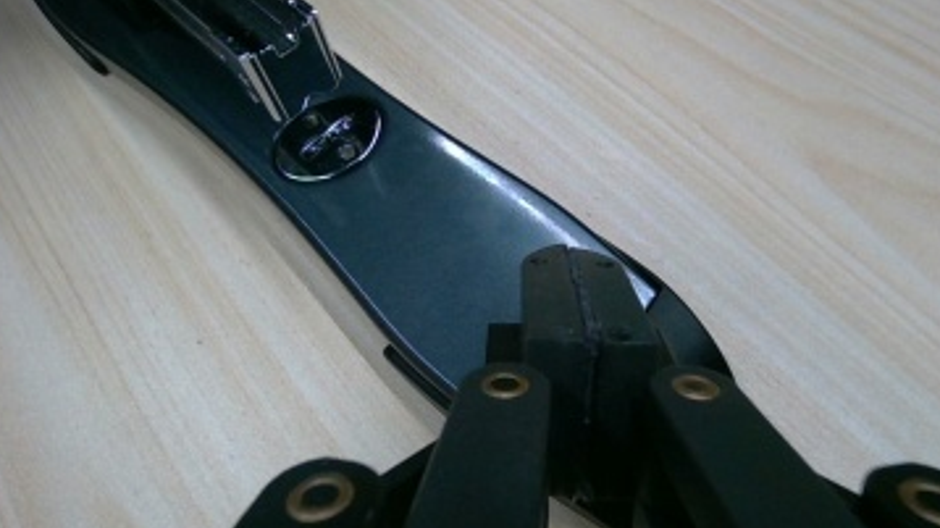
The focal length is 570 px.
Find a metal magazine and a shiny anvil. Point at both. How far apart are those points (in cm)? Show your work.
Metal magazine: pixel (232, 9), depth ≈ 12.2 cm
Shiny anvil: pixel (329, 140), depth ≈ 13.5 cm
Gap across the image ≈ 3.1 cm
Depth gap = 13.5 - 12.2 = 1.3 cm
Total distance = √(gap across the image² + depth gap²) = √(3.1² + 1.3²) = 3.4 cm
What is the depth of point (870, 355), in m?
0.126
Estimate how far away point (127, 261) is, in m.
0.142
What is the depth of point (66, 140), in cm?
16.0
